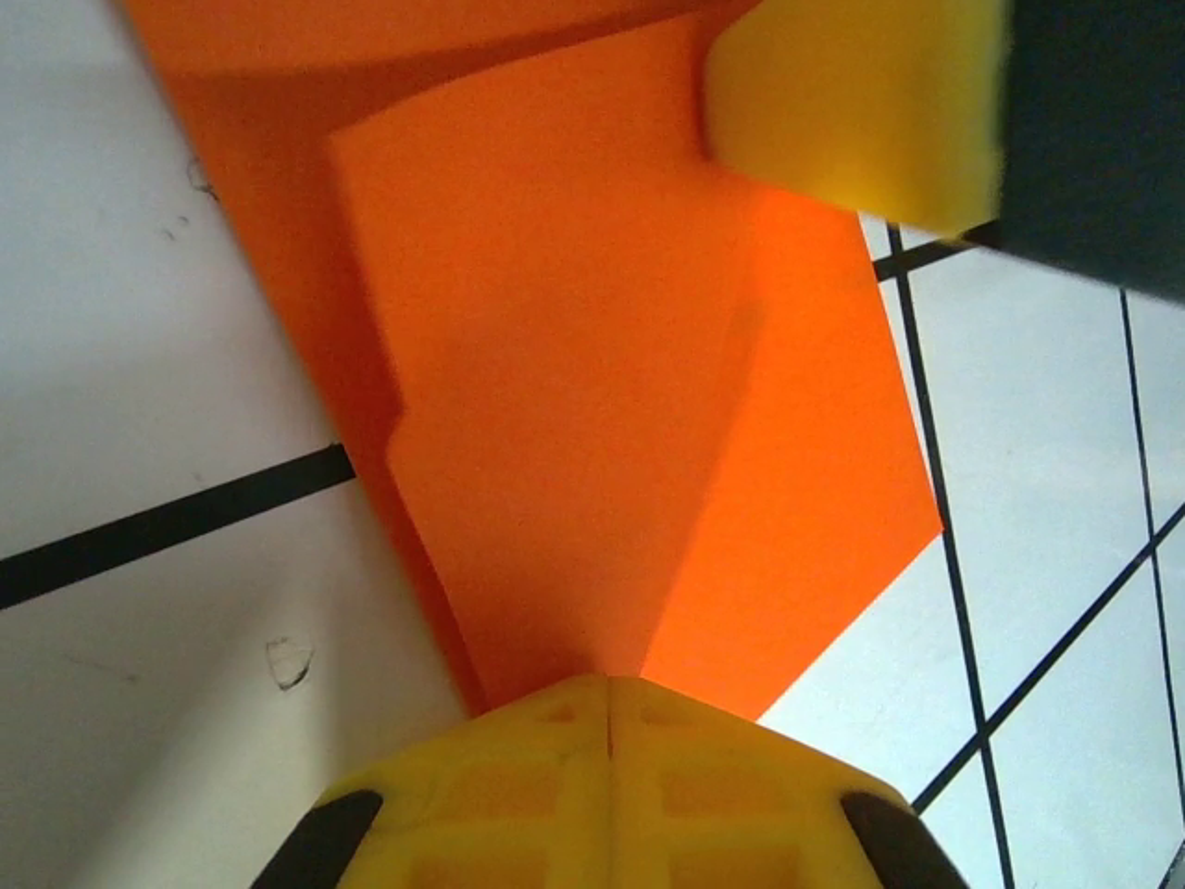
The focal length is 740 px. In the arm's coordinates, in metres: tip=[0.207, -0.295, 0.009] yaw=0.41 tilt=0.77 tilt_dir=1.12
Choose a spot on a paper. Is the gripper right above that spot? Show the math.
Paper: at (611, 408)
Going straight down, the gripper lands at: (589, 710)
Gap right in the image ≈ 0.002 m
Gap up in the image ≈ 0.040 m
Image right, in the arm's axes = (cos(yaw), sin(yaw)) = (cos(0.41), sin(0.41)) = (0.917, 0.399)
Image up, in the arm's axes = (-sin(yaw), cos(yaw)) = (-0.399, 0.917)
Move = gap right · image right + gap up · image up = 0.002 · (0.917, 0.399) + 0.040 · (-0.399, 0.917) = (-0.014, 0.037) m
Goal = tip + move = (0.207, -0.295) + (-0.014, 0.037) = (0.193, -0.258) m
Distance to move = √((-0.014)² + 0.037²) = 0.040 m
Lined up (within 0.02 m)? 0.040 ≥ 0.02, so no
